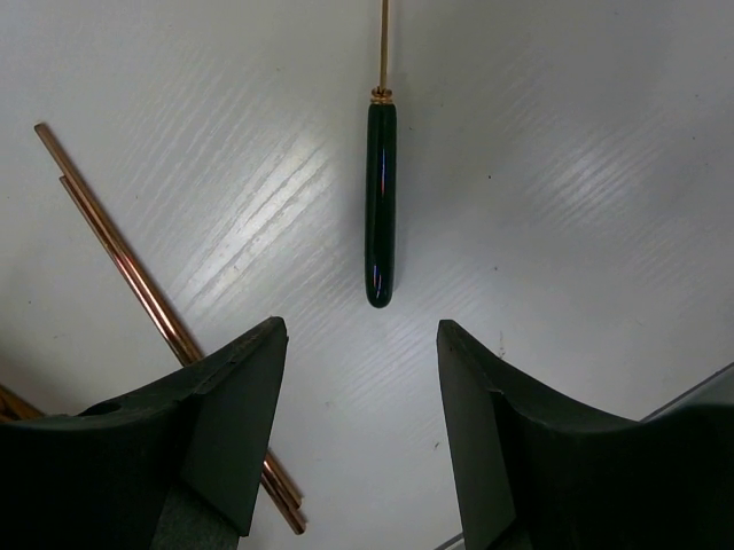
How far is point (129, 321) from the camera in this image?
0.217 metres

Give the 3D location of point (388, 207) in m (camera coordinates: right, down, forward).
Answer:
(0.004, -0.025, 0.176)

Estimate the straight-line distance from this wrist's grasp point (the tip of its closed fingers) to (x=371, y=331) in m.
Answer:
0.063

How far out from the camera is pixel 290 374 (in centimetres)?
22.5

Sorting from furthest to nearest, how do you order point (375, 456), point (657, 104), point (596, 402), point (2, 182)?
point (375, 456) → point (596, 402) → point (2, 182) → point (657, 104)

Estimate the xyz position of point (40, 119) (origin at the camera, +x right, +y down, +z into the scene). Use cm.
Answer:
(-13.6, -6.1, 18.0)

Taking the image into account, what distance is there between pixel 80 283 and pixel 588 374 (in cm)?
24.5

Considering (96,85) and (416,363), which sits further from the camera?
(416,363)

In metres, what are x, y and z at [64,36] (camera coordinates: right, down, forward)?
(-0.117, -0.088, 0.167)

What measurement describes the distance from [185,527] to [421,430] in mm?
172

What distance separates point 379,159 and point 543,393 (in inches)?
4.31

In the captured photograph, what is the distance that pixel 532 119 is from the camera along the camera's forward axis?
0.169 m

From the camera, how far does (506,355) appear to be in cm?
21.2

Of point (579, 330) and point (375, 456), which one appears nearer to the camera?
point (579, 330)

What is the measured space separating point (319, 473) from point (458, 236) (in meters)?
0.158

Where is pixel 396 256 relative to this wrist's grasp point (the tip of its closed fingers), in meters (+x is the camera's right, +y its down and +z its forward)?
(0.014, -0.026, 0.045)

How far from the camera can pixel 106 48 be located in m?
0.168

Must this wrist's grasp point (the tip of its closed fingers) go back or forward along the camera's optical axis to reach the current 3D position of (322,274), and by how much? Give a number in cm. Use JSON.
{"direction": "forward", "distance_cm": 5.1}

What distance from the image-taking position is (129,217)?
195 mm

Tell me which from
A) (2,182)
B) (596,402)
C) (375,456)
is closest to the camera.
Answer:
(2,182)

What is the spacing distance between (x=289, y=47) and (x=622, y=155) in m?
0.132

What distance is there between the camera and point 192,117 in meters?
0.176

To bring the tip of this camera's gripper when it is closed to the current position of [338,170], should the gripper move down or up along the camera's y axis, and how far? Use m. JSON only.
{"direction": "up", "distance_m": 0.060}

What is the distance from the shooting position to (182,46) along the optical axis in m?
0.166

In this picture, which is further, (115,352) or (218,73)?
(115,352)

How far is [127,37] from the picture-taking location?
0.165m
